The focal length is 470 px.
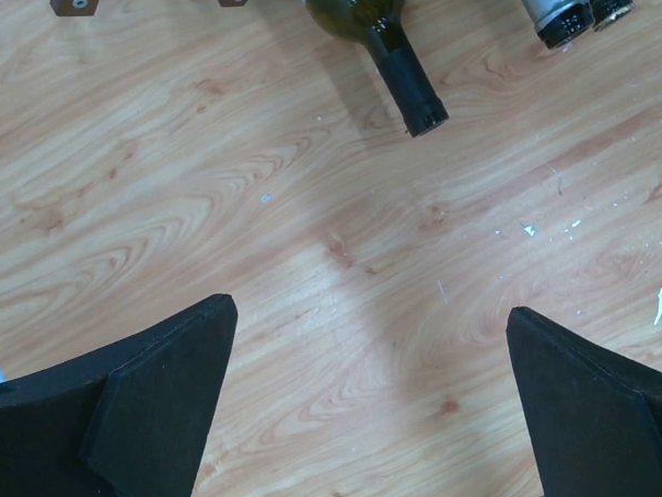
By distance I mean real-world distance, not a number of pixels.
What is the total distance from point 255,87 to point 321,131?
0.069 m

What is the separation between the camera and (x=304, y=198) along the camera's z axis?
0.417 metres

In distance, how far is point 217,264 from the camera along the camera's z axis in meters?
0.427

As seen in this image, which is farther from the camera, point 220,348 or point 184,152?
point 184,152

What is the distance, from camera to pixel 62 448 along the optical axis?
0.235 ft

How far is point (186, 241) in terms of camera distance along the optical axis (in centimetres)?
42.8

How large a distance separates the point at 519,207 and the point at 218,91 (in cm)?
28.1

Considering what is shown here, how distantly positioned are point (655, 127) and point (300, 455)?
43.1cm

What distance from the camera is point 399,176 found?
1.342ft

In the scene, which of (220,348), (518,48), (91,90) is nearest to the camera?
(220,348)

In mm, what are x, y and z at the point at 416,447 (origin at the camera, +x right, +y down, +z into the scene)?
(78, 180, 422)

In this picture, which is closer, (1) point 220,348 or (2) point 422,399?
(1) point 220,348

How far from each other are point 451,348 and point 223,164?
258 mm

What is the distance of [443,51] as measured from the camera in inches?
15.73

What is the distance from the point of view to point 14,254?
44.2 centimetres

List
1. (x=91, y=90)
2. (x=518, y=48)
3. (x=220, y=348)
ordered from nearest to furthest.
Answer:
(x=220, y=348), (x=518, y=48), (x=91, y=90)

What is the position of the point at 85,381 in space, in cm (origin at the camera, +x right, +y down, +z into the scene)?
(-4.1, 2.2, 8.3)

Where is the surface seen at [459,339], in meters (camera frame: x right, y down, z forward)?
(0.115, 0.081, 0.413)

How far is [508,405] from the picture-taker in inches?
16.23

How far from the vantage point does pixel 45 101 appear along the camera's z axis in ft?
1.414

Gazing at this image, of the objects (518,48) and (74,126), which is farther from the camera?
(74,126)

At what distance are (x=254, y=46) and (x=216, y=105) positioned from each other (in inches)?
2.38

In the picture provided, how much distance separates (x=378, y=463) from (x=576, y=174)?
0.313 m
